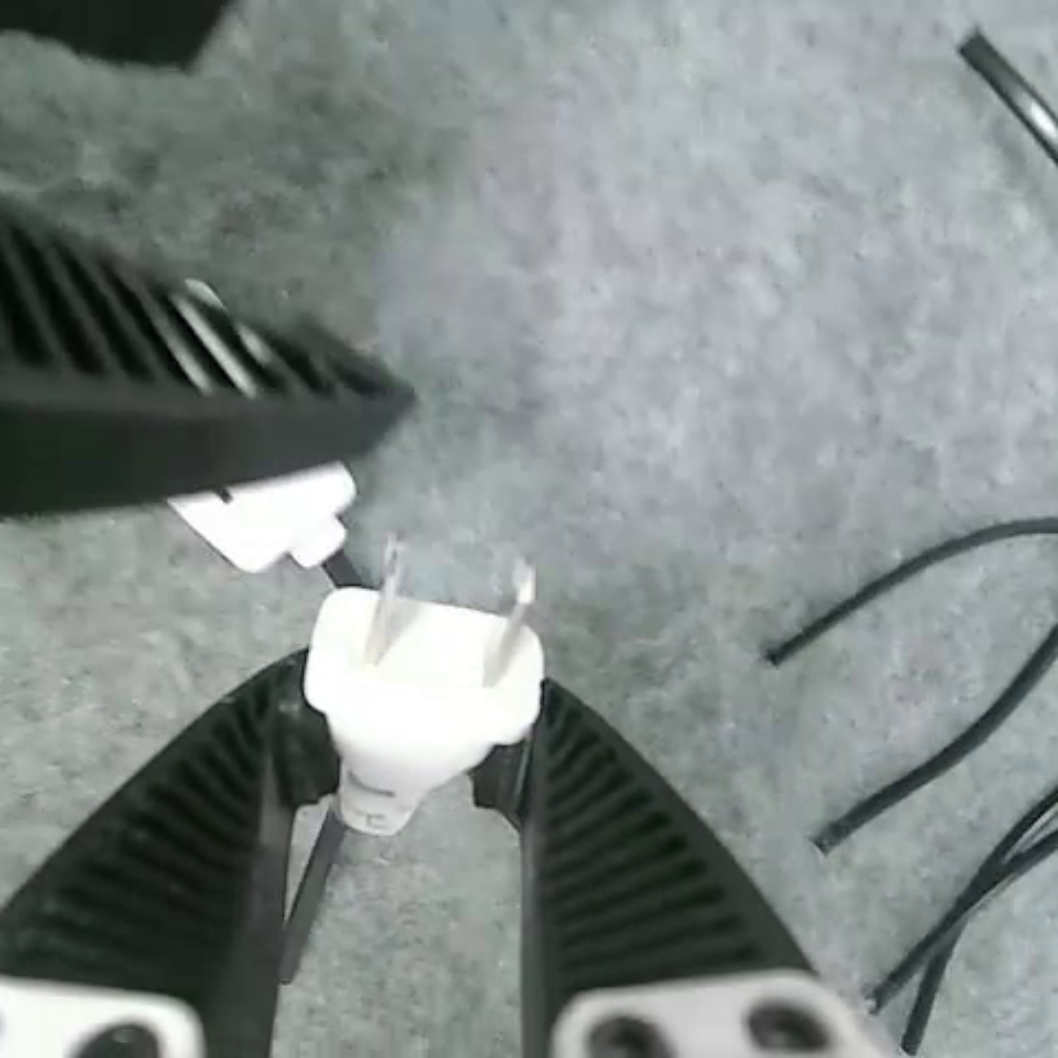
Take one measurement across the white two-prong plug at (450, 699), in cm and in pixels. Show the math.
Physical size ≈ 2.7 cm
Edges: (304, 675), (537, 714)
Size in pixels = √((537 - 304)² + (714 - 675)²) = 236 px
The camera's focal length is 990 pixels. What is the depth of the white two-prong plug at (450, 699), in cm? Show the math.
Depth = focal length × physical size / size in pixels = 990 × 2.7 / 236 = 11.3 cm
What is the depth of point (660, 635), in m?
0.23
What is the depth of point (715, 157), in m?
0.21
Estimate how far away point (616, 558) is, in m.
0.23
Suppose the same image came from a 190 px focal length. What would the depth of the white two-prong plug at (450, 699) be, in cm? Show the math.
Depth = focal length × physical size / size in pixels = 190 × 2.7 / 236 = 2.2 cm
